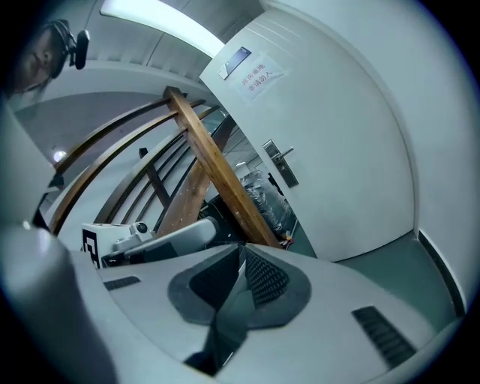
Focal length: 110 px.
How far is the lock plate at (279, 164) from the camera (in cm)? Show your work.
Physical span: about 34.3 cm
Edge pixels: (267, 141), (295, 185)
Span in the image = sqrt((295 - 267)^2 + (185 - 141)^2) = 52 px
Distance from the camera = focal length * physical span / span in the image = 110 * 34.3 / 52 = 72.6 cm
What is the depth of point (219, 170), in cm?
89.5
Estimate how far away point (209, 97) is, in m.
1.394
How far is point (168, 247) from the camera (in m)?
0.097
